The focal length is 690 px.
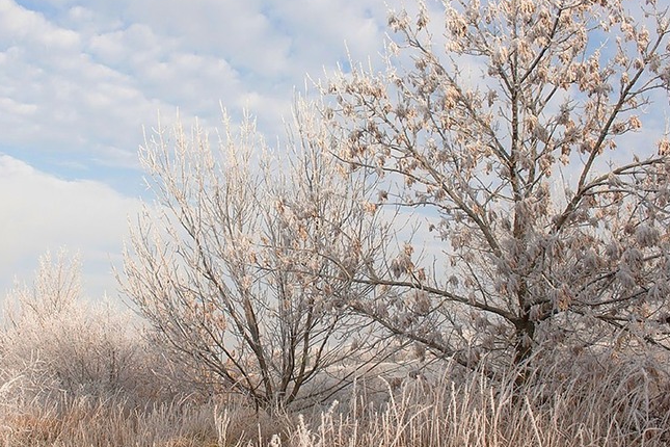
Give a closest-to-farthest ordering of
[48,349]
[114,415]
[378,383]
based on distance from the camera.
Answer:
[114,415] < [378,383] < [48,349]

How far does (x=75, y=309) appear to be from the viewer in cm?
1736

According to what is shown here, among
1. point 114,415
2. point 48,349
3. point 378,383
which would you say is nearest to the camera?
point 114,415

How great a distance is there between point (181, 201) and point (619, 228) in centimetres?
525

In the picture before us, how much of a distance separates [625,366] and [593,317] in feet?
1.63

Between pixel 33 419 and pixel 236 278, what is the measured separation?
114 inches

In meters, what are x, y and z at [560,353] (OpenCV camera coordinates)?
(1.88, 1.10, 6.00)

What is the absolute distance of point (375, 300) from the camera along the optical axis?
6.83 m

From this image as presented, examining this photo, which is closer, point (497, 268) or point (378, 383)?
point (497, 268)

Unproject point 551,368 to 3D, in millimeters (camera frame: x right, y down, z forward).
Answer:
(1679, 1135, 5568)

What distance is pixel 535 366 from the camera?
5874 mm

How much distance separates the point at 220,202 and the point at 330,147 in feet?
5.27

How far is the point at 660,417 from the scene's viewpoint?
576 cm

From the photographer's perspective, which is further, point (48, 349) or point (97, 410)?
point (48, 349)

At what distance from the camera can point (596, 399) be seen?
5400mm

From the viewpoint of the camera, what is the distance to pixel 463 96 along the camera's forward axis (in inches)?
272

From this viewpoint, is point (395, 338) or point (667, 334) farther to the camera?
point (395, 338)

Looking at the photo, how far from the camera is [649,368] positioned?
5803mm

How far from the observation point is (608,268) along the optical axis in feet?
20.3

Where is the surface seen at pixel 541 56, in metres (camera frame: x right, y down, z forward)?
(2.00, -1.62, 6.96)

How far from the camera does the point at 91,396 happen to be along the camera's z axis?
32.0 ft

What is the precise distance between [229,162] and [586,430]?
5.88 meters

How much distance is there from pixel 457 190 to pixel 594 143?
132 centimetres
